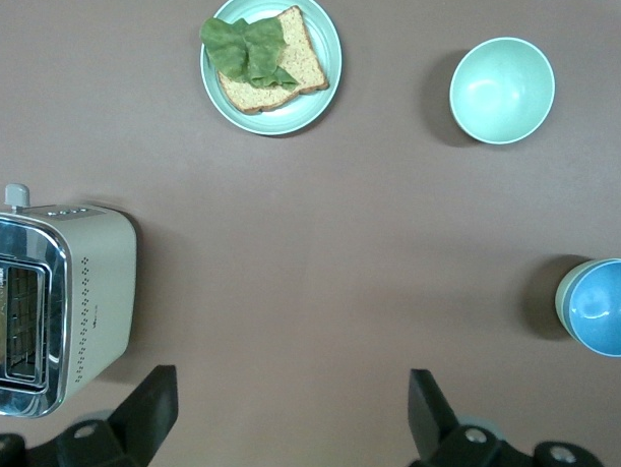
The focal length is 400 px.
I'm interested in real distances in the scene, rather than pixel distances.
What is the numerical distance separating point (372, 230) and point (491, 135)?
213 mm

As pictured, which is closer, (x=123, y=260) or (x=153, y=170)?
(x=123, y=260)

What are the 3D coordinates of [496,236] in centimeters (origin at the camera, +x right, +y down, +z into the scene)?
(28.2, 0.5, 58.8)

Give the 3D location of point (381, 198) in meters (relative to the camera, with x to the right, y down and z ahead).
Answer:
(0.107, -0.052, 0.593)

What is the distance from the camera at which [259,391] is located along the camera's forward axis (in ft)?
2.125

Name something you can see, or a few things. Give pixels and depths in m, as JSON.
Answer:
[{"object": "green bowl", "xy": [563, 303], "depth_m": 0.543}]

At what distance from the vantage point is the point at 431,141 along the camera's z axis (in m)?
0.577

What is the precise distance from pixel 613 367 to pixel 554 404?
10.6cm

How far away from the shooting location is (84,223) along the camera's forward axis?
0.510m

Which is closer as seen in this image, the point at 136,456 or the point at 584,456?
the point at 584,456

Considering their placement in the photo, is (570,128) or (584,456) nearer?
(584,456)

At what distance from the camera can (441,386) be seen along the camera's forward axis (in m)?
0.624

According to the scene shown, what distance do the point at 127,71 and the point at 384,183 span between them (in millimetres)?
418

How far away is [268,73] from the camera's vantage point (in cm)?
54.8

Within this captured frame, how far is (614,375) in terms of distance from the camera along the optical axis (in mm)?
603

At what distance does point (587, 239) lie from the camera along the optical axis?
580 mm

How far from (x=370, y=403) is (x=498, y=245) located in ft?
1.062

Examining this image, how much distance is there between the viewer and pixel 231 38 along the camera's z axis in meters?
0.542
